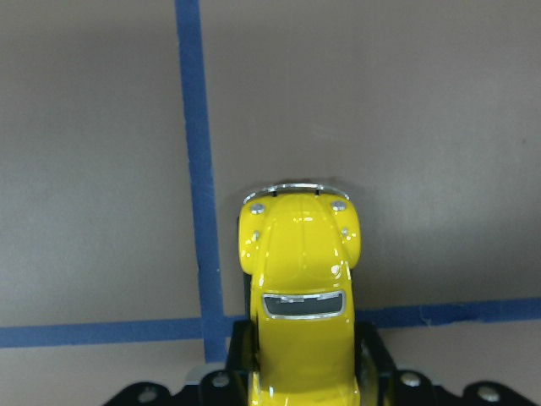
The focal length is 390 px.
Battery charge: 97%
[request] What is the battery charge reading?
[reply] 97%
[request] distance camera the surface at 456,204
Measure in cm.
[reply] 17 cm.
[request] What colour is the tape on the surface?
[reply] The tape is blue.
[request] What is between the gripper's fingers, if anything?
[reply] The gripper has a toy car between its fingers.
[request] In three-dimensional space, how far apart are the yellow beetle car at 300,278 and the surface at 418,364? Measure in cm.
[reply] 9 cm.
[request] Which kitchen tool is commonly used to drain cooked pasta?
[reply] A colander
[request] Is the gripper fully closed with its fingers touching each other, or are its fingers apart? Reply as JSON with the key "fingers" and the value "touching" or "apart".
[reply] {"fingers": "apart"}
